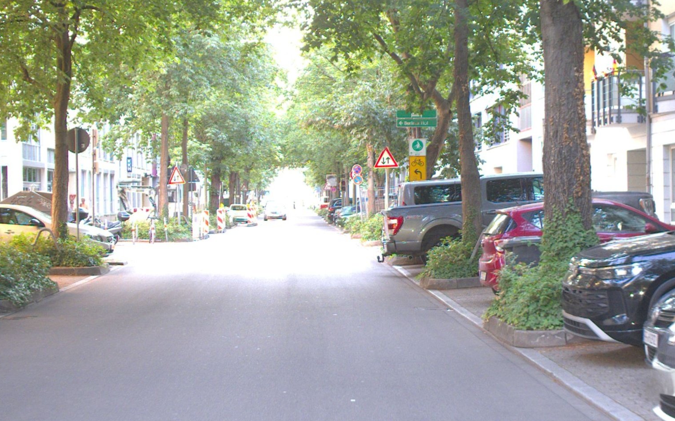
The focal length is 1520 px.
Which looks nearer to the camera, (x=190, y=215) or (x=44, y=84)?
(x=44, y=84)

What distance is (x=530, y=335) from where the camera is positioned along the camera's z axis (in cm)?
1591

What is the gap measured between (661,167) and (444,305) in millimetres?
16898

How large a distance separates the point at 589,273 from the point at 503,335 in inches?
153

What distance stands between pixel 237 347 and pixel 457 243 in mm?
12517

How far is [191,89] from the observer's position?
5783 cm

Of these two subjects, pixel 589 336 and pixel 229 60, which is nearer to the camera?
pixel 589 336

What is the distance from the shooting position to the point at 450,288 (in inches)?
1041

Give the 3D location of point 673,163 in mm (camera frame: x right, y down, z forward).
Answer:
(8262, -1166, 37505)

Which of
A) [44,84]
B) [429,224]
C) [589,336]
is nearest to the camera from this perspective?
[589,336]

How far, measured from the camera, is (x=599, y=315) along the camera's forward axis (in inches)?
548

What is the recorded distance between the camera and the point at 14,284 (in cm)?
2322

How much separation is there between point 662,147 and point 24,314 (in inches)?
803

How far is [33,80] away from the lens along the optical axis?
3796 cm

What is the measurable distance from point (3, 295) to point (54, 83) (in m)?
12.9

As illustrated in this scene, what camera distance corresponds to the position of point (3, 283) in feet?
76.4

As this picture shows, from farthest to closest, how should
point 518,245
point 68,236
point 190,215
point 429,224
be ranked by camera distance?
1. point 190,215
2. point 68,236
3. point 429,224
4. point 518,245

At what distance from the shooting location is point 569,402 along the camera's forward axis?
469 inches

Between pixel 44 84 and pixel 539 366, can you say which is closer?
pixel 539 366

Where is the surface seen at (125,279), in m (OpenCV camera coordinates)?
(-4.28, 1.39, 30.75)

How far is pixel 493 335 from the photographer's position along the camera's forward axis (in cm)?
1794

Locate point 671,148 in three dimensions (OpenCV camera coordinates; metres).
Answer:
(8.24, -1.53, 37.53)

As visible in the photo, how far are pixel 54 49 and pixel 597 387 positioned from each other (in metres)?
25.2
